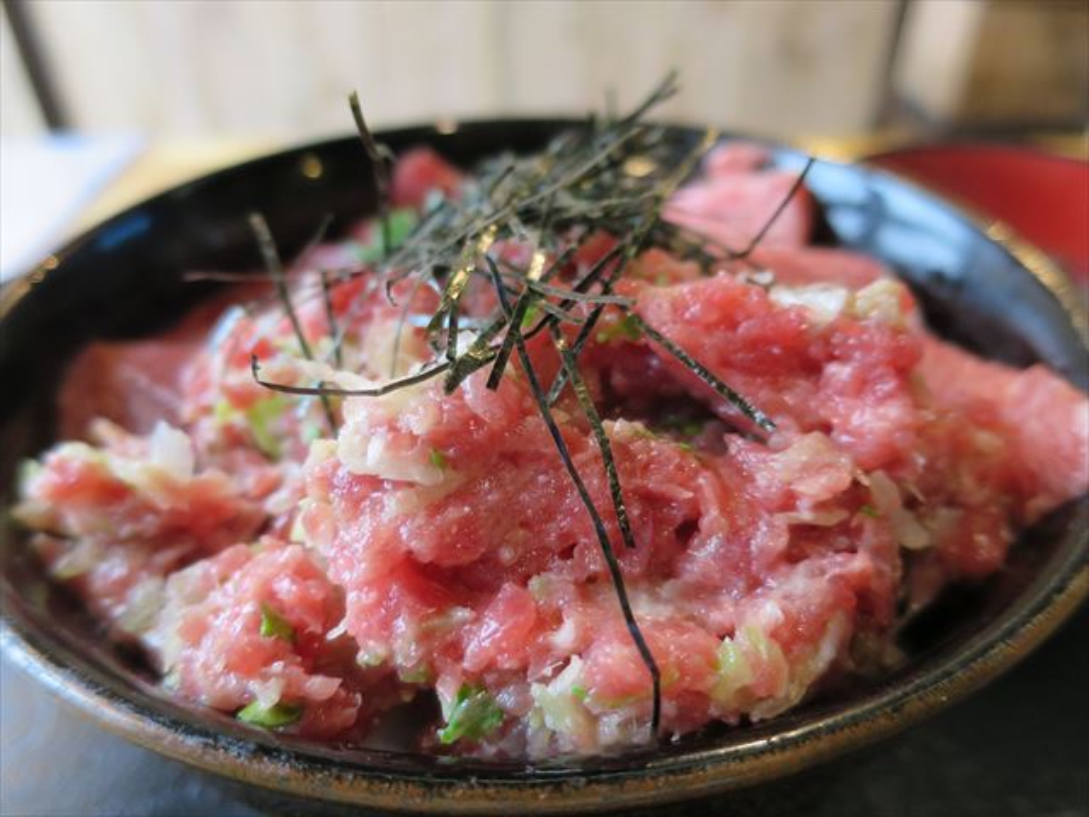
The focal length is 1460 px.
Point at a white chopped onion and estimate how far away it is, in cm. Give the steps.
Position in the image: (814, 300)
Edge pixels: (768, 293), (848, 305)
Apparent span = √((848 − 768)² + (305 − 293)²) = 81 px
True span ≈ 1.1 cm
Depth = focal length × true span / apparent span = 1460 × 1.1 / 81 = 19.8 cm
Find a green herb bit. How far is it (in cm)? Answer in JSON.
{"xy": [472, 715], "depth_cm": 18.1}
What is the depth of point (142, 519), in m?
0.21
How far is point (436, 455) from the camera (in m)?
0.18
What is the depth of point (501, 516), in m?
0.18
